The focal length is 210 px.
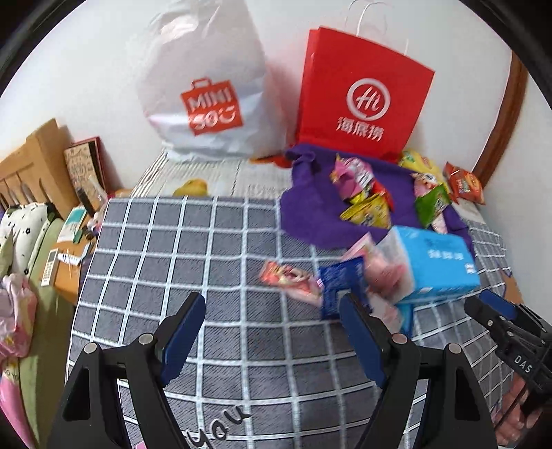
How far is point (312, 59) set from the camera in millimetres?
249

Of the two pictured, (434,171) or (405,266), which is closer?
(405,266)

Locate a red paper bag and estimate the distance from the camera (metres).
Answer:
(362,104), 0.301 metres

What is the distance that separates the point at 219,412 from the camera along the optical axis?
0.445 feet

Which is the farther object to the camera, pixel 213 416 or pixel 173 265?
pixel 173 265

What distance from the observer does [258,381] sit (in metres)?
0.161

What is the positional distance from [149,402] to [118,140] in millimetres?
667

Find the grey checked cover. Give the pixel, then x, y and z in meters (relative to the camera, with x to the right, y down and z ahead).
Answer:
(207,276), at (-0.071, 0.040, 0.223)

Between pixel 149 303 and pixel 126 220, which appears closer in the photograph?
pixel 149 303

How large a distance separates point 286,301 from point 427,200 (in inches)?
11.52

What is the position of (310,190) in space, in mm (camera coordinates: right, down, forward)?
(50, -67, 276)

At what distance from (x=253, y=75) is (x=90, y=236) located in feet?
1.816

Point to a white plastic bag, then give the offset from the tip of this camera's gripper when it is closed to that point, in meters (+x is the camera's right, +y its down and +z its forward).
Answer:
[207,104], offset (-0.103, -0.251, 0.146)

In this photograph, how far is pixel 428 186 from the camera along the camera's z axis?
338 millimetres

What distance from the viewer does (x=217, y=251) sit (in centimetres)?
24.4

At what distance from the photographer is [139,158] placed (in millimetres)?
502

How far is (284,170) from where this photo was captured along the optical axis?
14.45 inches

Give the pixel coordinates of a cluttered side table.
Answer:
(69, 263)

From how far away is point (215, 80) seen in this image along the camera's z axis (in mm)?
238

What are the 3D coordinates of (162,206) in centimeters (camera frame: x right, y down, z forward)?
(-15.0, -4.6, 26.1)

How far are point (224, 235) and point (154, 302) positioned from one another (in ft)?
0.386
